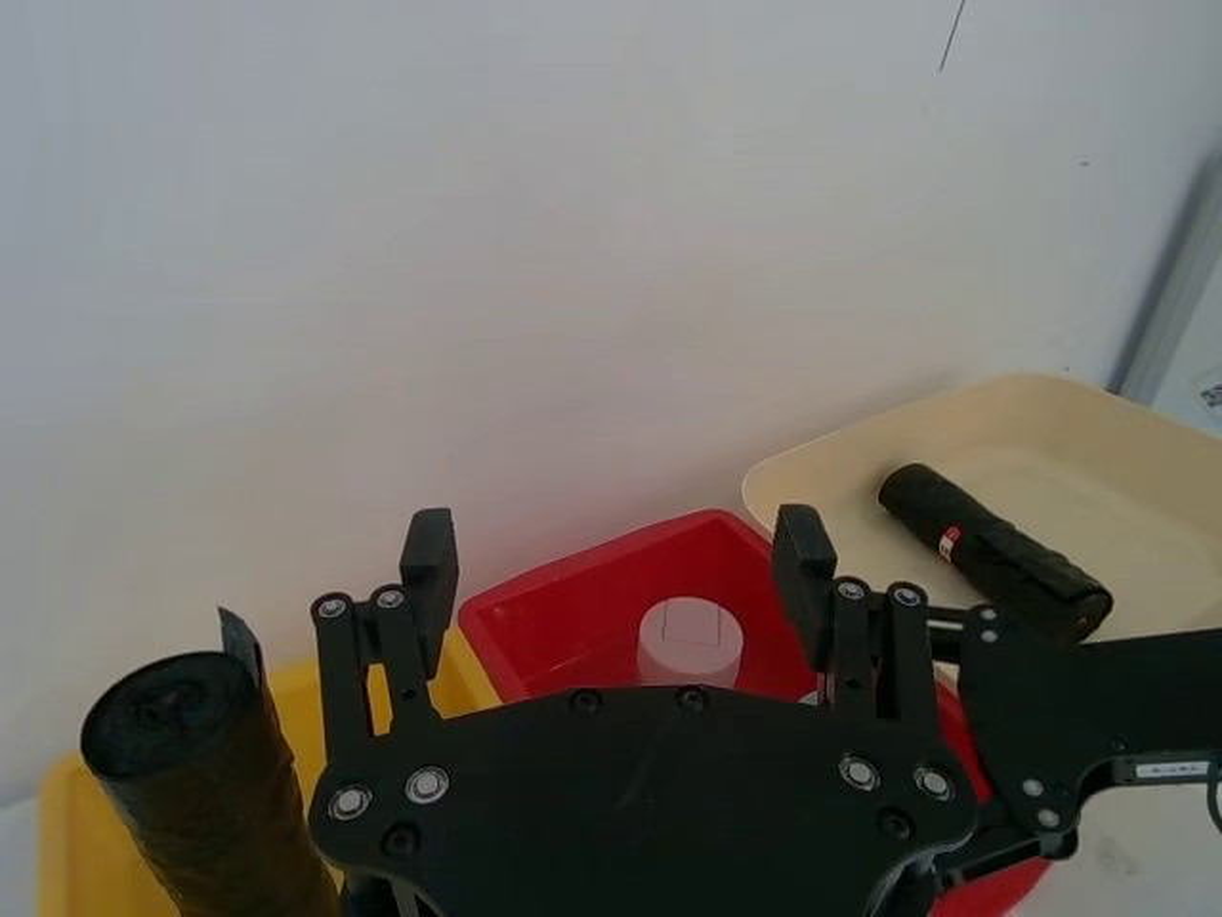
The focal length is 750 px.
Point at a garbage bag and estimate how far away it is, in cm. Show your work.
Pixel: (993, 551)
Endpoints: (883, 485), (1098, 627)
Apparent span = sqrt((1098 - 883)^2 + (627 - 485)^2) = 258 px
Physical span: about 17.5 cm
Distance from the camera = focal length * physical span / apparent span = 750 * 17.5 / 258 = 50.9 cm
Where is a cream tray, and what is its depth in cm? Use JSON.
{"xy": [1146, 459], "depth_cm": 62.2}
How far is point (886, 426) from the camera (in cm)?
59.5
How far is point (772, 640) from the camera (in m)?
0.468
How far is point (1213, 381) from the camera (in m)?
0.767
